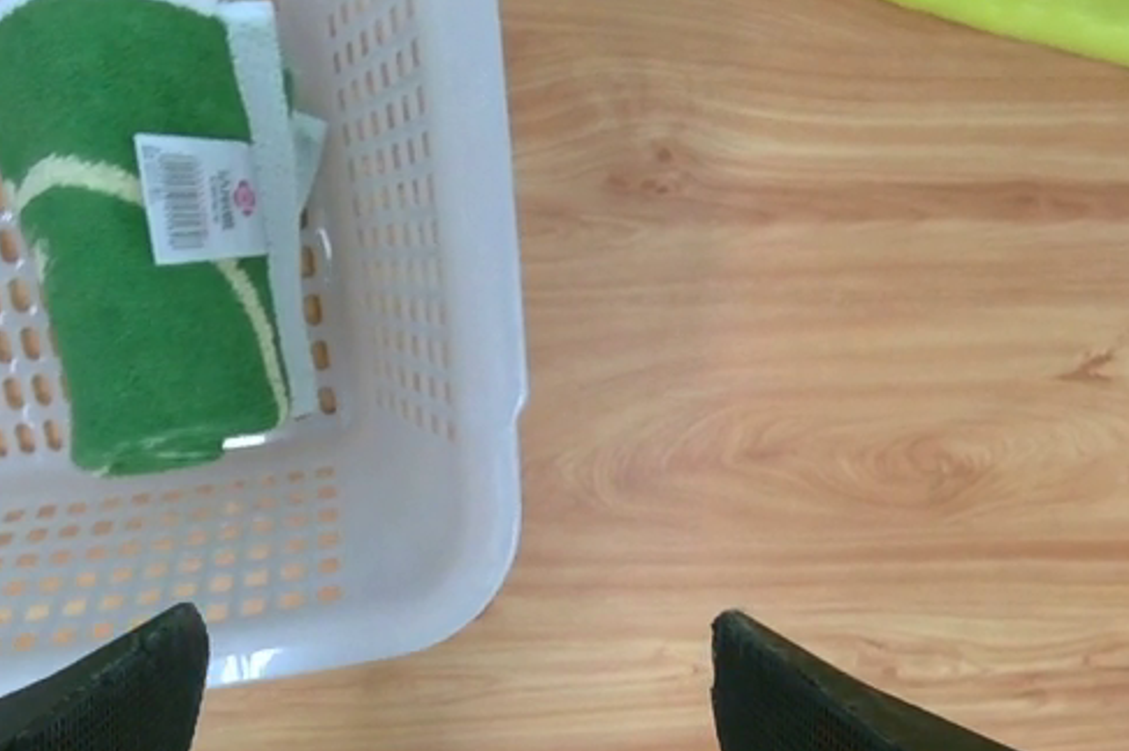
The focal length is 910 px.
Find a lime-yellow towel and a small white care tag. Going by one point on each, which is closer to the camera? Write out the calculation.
Lime-yellow towel: pixel (1104, 3), depth ≈ 30.9 cm
Small white care tag: pixel (202, 202), depth ≈ 23.2 cm
Compare the depths: 23.2 < 30.9
Answer: small white care tag
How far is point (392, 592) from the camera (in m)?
0.243
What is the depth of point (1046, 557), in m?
0.377
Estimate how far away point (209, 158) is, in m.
0.232
